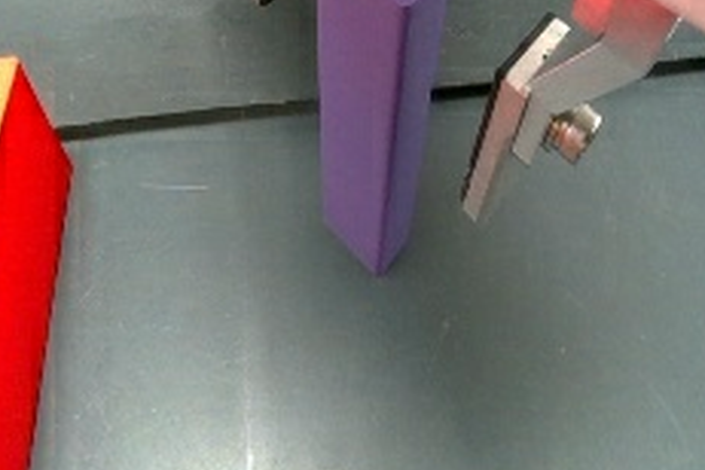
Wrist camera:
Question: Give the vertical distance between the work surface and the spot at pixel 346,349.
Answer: 0 millimeters

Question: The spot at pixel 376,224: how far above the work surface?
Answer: 28 millimeters

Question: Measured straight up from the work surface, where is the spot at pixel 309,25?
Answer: 28 millimeters

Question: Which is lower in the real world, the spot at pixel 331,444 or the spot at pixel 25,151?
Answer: the spot at pixel 331,444

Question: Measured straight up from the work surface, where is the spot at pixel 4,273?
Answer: 31 millimeters

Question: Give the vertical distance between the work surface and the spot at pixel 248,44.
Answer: 25 millimeters

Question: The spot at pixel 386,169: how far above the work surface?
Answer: 52 millimeters

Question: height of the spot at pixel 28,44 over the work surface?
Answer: 30 millimeters

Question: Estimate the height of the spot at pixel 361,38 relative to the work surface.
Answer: 86 millimeters

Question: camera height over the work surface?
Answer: 172 millimeters

